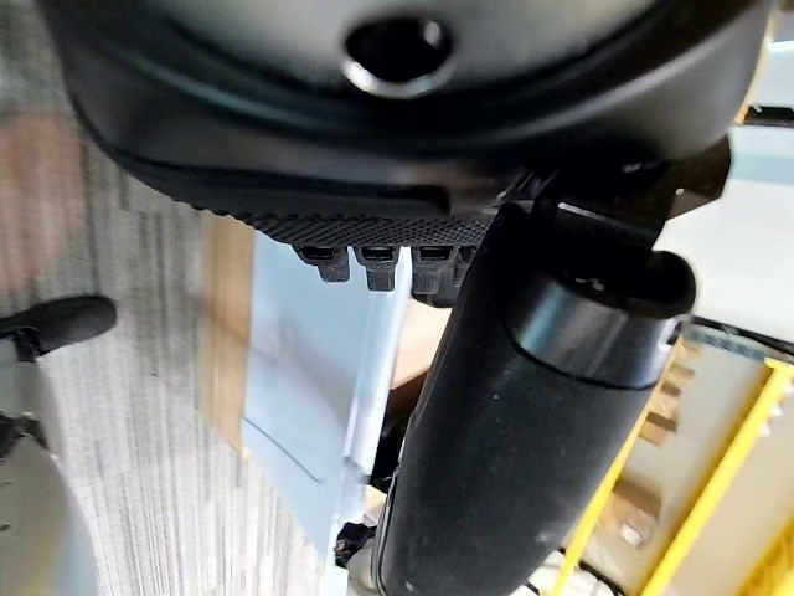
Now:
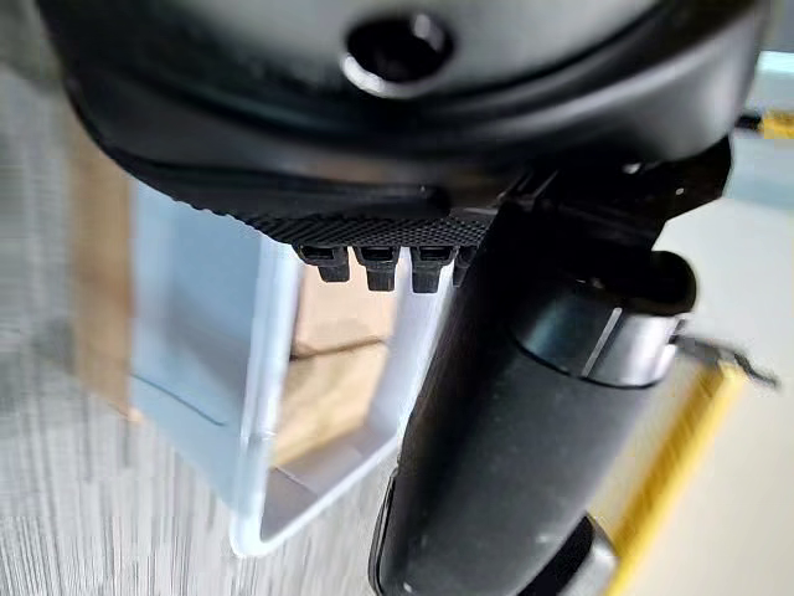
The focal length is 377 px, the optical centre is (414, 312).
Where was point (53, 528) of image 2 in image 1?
[177, 540]
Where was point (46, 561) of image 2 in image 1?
[169, 569]
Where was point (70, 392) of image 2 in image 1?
[194, 424]
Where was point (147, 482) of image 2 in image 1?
[254, 501]
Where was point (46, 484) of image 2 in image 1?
[173, 502]
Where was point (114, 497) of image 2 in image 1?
[228, 514]
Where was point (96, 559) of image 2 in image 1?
[210, 568]
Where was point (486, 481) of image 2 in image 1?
on the gripper
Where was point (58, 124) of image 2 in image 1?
hidden
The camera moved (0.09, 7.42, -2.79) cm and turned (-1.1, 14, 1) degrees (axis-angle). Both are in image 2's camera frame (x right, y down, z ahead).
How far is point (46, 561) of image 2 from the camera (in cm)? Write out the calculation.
In image 1: (169, 569)
Lens distortion: too large to triangulate
Estimated depth ≈ 69.3 cm
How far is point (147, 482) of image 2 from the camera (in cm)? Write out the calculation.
In image 1: (254, 501)
Lens distortion: small
With the camera's turn undone = (254, 501) rotated by (1.1, -14, -1) degrees = (137, 523)
Shift in y = 523 - 482 = 41 px
Pixels from centre = 523 - 312 = 211 px
Depth = (focal length * move down - pixels from centre * move ahead) / shift = (377 * 7.42 - 211 * (-2.79)) / 41 = (2797.34 - (-588.69)) / 41 = 3386.03 / 41 = 82.6 cm
